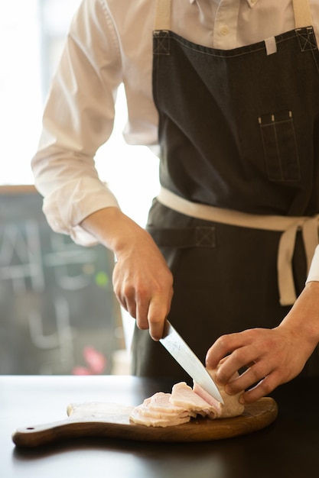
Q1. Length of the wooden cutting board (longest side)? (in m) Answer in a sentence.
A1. The longest measurement of the wooden cutting board is around 0.40 m.

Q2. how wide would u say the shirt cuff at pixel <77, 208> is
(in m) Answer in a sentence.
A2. In reality, the shirt cuff at pixel <77, 208> is 0.12 m wide.

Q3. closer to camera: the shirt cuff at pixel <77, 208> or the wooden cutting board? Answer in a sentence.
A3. Comparing how far the shirt cuff at pixel <77, 208> and the wooden cutting board are from the camera, the nearer is the wooden cutting board.

